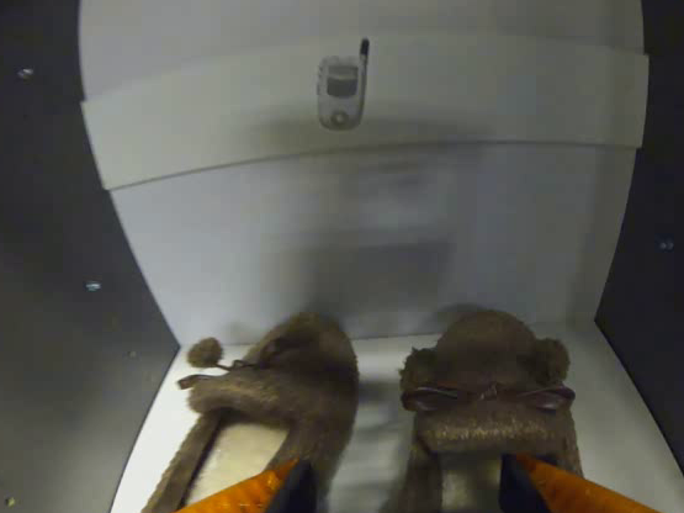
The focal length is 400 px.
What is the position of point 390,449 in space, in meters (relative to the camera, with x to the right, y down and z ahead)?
(0.024, 0.124, 0.202)

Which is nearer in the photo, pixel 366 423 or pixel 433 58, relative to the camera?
pixel 433 58

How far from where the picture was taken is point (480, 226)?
22.7cm

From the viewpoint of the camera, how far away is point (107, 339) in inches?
8.94

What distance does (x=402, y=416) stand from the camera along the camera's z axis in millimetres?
223

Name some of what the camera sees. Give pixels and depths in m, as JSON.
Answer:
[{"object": "shoe cabinet", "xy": [361, 246], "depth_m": 0.243}]

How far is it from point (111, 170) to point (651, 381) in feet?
1.20

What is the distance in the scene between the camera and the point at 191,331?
305 mm

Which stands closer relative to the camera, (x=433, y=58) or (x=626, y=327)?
(x=433, y=58)

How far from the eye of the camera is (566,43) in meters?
0.16

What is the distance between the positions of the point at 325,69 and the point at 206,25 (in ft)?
0.24

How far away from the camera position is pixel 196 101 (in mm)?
195

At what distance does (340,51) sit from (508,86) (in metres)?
0.09

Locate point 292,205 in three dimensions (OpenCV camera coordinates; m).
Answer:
(-0.029, -0.034, 0.230)

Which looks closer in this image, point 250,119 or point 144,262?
point 250,119

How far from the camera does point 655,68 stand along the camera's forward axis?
147mm

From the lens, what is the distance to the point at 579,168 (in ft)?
0.64

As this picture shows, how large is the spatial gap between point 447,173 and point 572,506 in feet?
0.61
